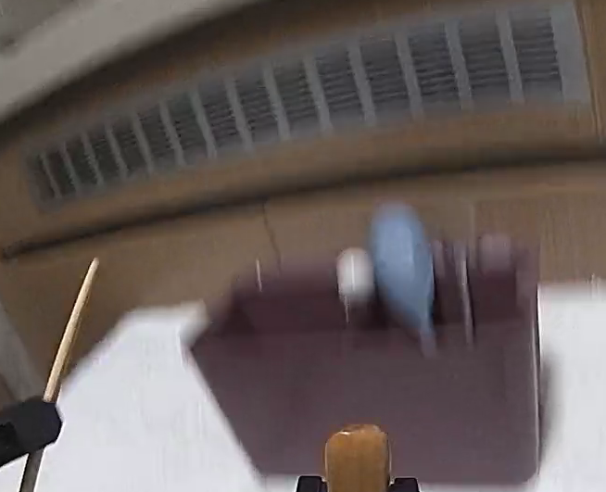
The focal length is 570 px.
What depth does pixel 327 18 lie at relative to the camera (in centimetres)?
41.4

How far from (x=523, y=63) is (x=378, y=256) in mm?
188

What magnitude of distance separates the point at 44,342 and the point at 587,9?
30.87 inches

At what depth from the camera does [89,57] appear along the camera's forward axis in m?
0.48

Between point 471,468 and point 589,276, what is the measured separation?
228 mm

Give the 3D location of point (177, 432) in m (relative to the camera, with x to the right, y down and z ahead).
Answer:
(-0.099, 0.140, 0.416)

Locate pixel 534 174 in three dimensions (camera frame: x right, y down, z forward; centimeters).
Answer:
(17.5, -6.0, 41.3)

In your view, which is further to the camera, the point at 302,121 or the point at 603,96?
the point at 302,121

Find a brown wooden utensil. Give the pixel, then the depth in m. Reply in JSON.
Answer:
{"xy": [357, 462], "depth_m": 0.104}

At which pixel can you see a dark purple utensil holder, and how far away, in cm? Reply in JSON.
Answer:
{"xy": [387, 397], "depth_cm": 26.8}

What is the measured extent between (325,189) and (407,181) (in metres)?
0.07

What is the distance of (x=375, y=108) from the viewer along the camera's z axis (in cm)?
43.3

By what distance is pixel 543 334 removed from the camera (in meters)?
0.38

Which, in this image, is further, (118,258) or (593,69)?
(118,258)

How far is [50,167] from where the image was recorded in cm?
60.3

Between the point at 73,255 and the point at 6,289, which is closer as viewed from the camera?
the point at 73,255

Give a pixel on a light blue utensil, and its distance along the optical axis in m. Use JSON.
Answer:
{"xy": [403, 277], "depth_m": 0.305}

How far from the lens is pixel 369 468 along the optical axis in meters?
0.10

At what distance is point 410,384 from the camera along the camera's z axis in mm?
258

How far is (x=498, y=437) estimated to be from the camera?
256 millimetres
